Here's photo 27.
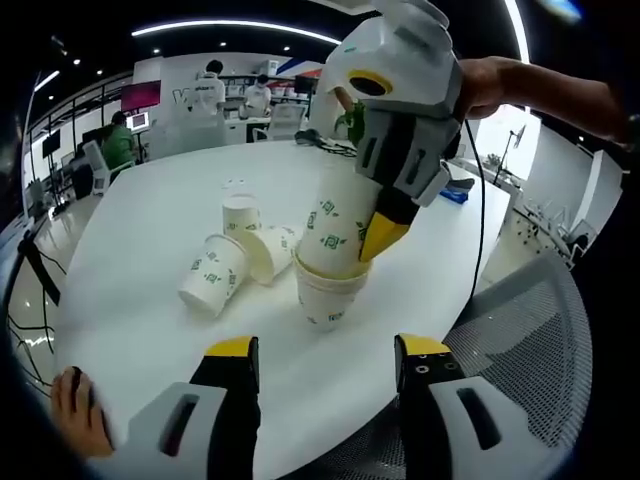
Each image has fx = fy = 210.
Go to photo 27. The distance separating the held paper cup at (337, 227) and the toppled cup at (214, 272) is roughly 14.4 cm.
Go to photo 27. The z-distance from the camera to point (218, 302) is 20.1 cm.
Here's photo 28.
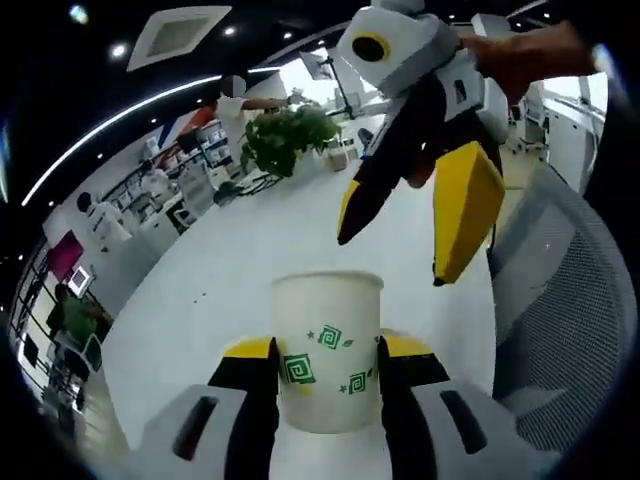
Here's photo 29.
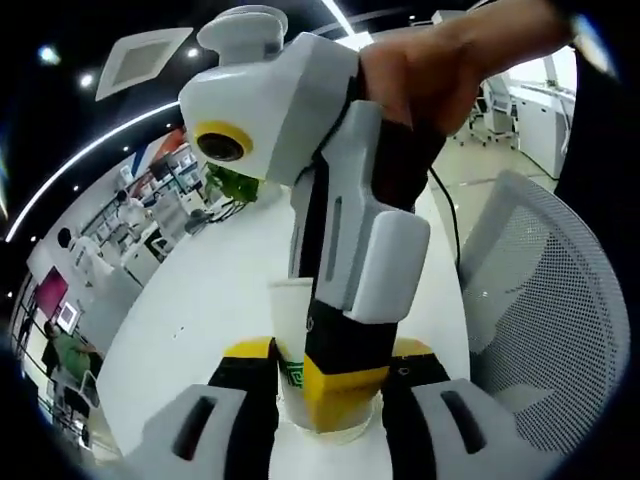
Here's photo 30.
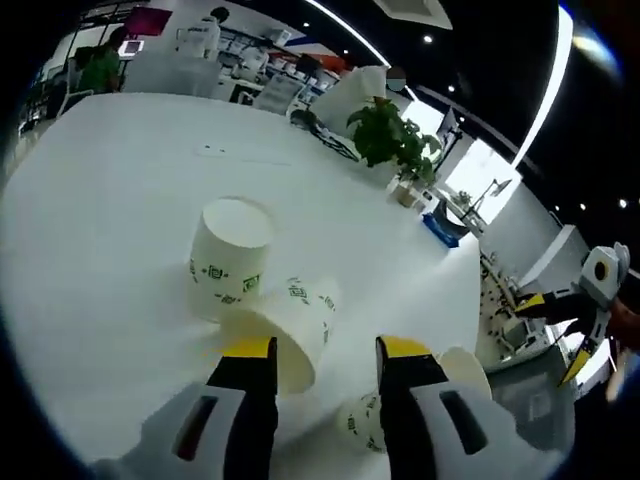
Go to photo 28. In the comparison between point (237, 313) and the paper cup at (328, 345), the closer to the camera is the paper cup at (328, 345).
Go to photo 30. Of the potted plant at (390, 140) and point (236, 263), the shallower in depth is point (236, 263).
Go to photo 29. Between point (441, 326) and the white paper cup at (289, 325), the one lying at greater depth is point (441, 326).
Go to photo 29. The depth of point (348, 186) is 6.8 cm.
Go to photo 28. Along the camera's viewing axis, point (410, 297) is 28.8 cm out.
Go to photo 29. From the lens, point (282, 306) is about 9.9 cm away.
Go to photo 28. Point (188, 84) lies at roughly 267.6 cm from the camera.
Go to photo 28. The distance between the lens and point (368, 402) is 7.9 cm.
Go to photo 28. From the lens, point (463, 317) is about 22.9 cm away.
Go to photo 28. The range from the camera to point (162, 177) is 274.5 cm.
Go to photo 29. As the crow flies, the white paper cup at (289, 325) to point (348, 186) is 7.0 cm.
